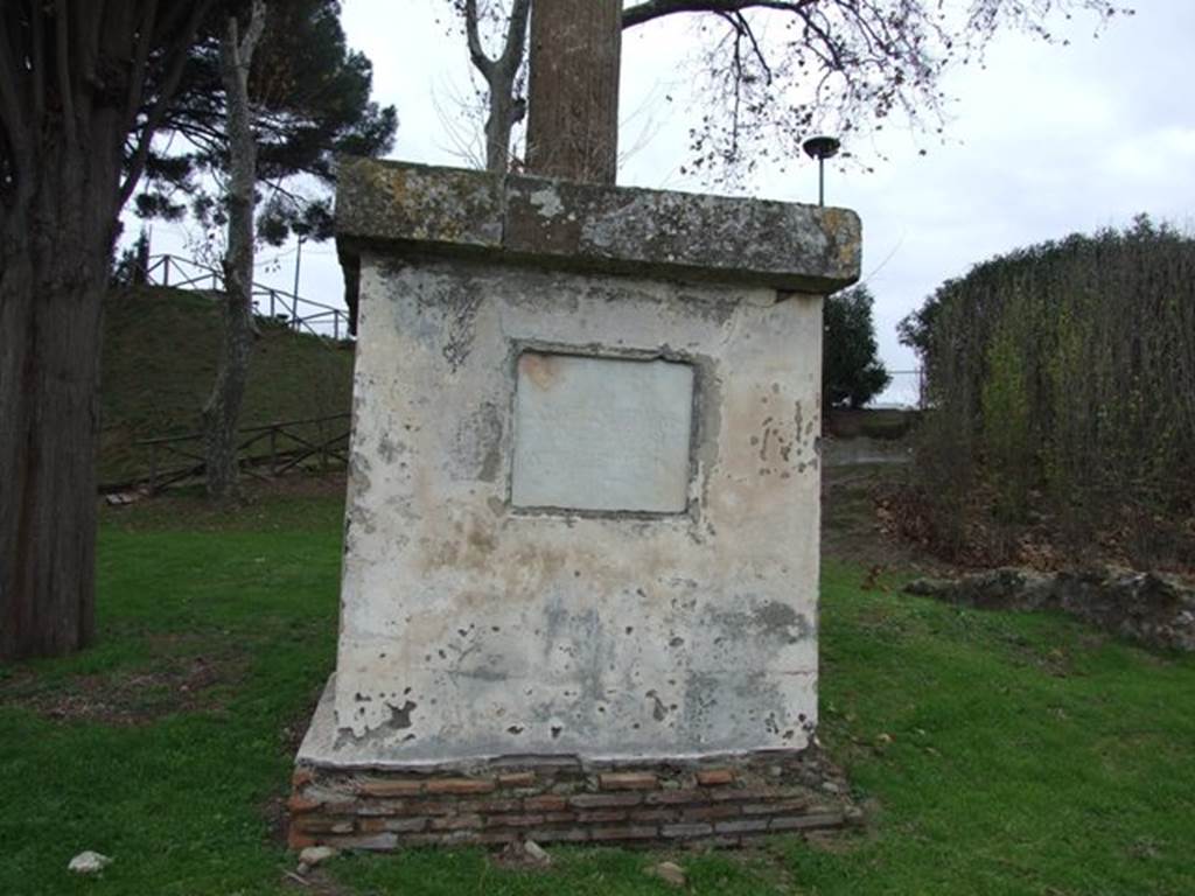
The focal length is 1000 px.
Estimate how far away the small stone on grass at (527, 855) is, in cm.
330.1
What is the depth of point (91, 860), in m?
3.28
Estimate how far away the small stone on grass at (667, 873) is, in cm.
323.6
